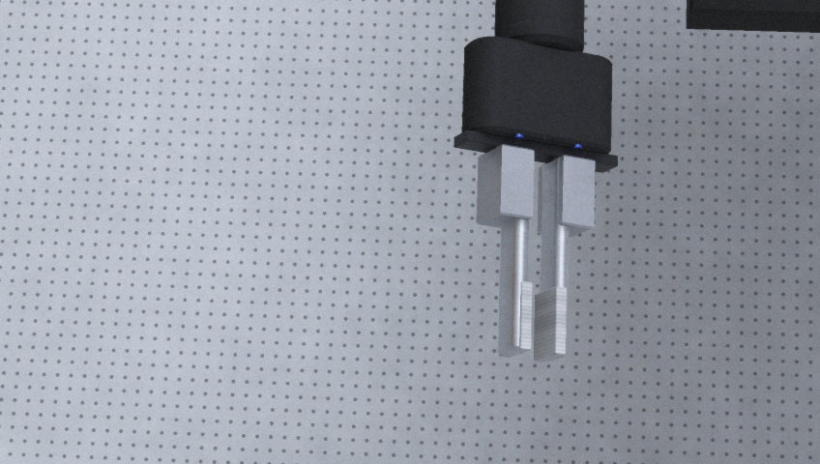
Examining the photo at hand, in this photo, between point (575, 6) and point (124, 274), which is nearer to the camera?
point (575, 6)

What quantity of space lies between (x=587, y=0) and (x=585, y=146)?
2.561ft

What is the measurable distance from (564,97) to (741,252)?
736 mm

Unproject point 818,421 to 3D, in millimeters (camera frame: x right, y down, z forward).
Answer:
(322, 150, 1877)

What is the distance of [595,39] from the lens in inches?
77.44

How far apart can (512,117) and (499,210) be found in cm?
4.8

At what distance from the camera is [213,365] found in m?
1.91

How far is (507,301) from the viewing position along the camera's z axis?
1186 mm

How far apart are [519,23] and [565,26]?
23mm

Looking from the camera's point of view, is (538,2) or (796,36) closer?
(538,2)

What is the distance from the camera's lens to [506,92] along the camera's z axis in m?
1.19

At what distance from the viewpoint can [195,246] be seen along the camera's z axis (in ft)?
6.35

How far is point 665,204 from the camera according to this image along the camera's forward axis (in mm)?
1928

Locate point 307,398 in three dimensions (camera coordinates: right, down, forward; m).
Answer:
(-0.081, 0.133, 1.898)

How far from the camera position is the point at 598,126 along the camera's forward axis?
1215mm

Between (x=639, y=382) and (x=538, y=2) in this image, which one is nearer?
(x=538, y=2)

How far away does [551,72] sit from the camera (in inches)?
47.59

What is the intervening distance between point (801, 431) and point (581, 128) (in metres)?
0.73

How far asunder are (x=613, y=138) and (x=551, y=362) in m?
0.19

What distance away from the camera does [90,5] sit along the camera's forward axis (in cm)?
199.3

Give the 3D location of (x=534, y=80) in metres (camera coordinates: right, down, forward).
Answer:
(0.063, -0.076, 1.203)
